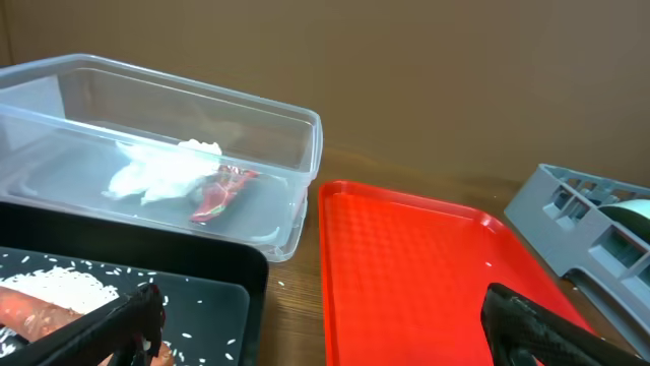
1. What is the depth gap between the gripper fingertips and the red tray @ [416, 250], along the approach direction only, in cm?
26.5
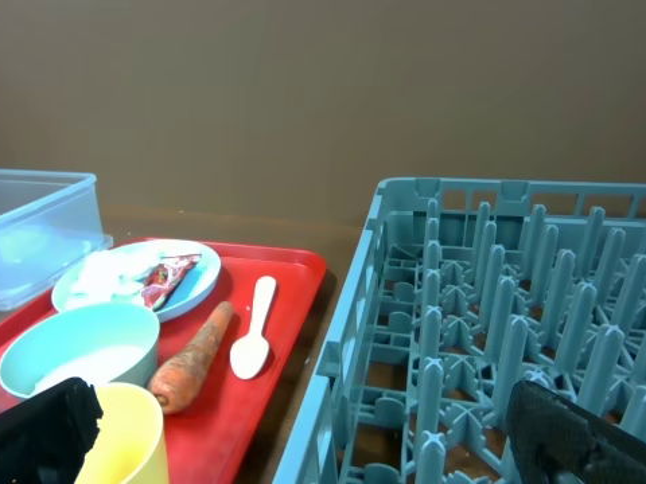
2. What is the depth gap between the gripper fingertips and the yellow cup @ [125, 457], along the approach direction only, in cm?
10.7
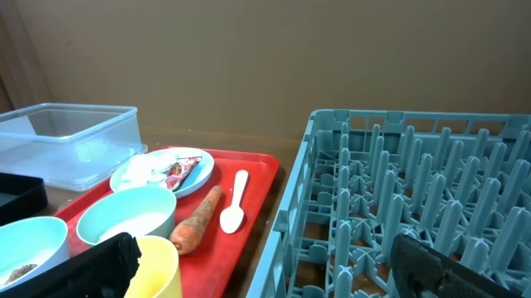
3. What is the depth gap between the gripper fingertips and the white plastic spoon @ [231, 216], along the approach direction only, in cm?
24.2
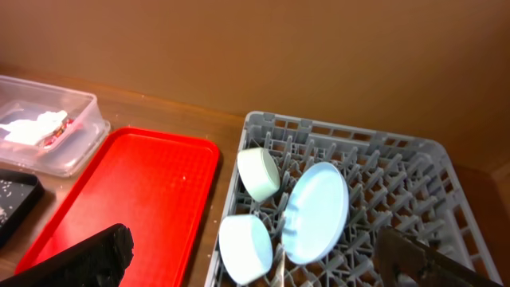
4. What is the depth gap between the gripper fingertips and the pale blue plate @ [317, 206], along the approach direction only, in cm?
33.0
